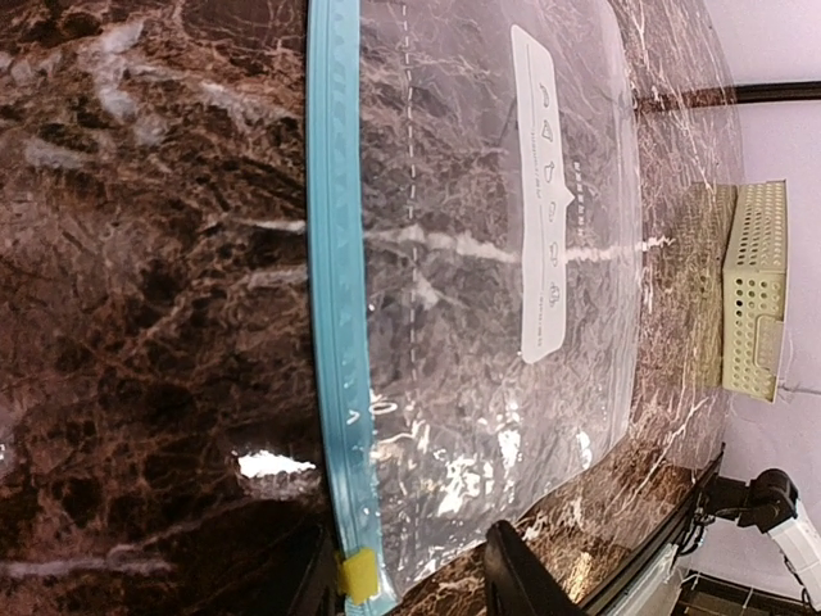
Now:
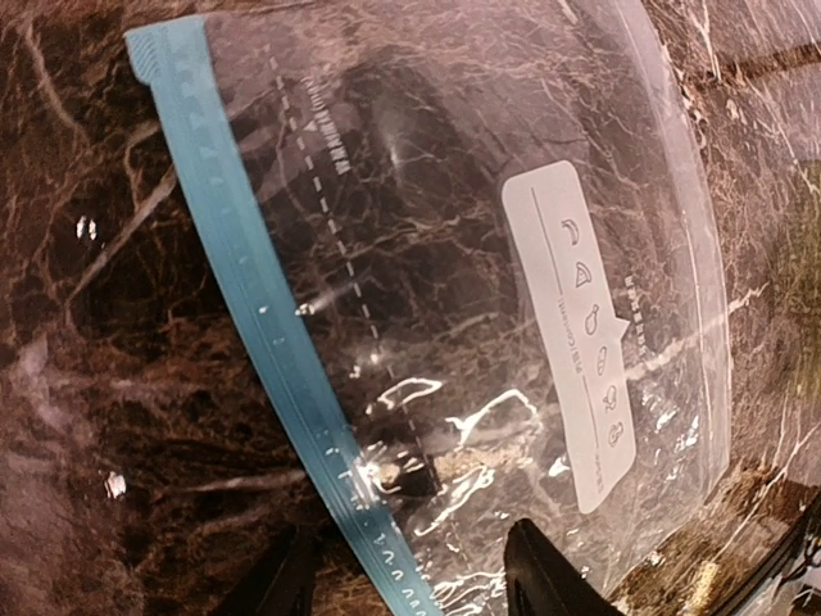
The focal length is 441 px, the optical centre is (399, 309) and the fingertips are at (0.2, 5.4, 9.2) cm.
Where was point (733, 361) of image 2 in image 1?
[652, 288]
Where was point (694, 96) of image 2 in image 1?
[631, 71]
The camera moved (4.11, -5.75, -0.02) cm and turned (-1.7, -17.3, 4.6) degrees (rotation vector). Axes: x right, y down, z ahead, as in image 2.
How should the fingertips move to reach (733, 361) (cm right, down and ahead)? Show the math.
In image 1: (652, 288)
Lens distortion: too large to triangulate
Estimated depth ≈ 17.3 cm
Right of the camera ≈ 16.5 cm
Down from the camera ≈ 2.6 cm
From the fingertips = (right, down, depth) - fingertips = (16.5, 2.6, 17.3) - (0.2, 5.4, 9.2) = (16.3, -2.8, 8.1) cm
Between the fingers? no
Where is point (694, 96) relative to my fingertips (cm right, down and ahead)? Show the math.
In image 1: (631, 71)
Lens distortion: too large to triangulate
Estimated depth ≈ 14.9 cm
Right of the camera ≈ 13.1 cm
Down from the camera ≈ -9.4 cm
From the fingertips = (right, down, depth) - fingertips = (13.1, -9.4, 14.9) - (0.2, 5.4, 9.2) = (12.9, -14.8, 5.7) cm
Between the fingers? no
